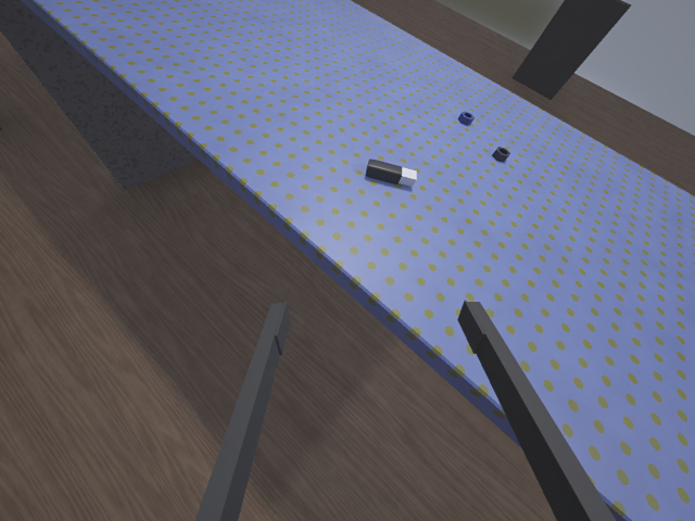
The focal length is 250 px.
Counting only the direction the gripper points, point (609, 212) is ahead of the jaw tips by 8.6 in.
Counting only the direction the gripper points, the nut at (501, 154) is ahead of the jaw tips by 10.5 in.
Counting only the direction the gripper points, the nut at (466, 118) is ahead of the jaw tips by 13.1 in.
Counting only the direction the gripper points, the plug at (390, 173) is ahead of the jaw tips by 7.0 in.
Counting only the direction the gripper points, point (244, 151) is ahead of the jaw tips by 7.3 in.
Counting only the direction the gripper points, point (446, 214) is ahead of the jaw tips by 6.2 in.
